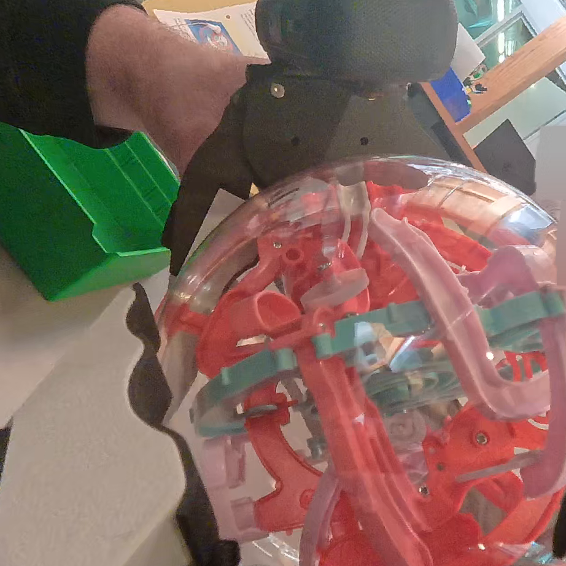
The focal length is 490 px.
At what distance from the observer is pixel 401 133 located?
0.723 ft

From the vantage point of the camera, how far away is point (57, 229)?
0.517m

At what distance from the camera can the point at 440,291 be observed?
0.120 metres

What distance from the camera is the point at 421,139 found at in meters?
0.223

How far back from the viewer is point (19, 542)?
0.070 m

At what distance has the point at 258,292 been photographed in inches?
5.29

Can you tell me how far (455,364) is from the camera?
0.361 ft

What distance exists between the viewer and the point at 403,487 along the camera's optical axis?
0.363 feet

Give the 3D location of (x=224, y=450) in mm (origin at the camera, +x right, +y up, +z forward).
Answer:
(-13, -44, 131)

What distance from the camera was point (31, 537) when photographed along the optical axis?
0.230ft
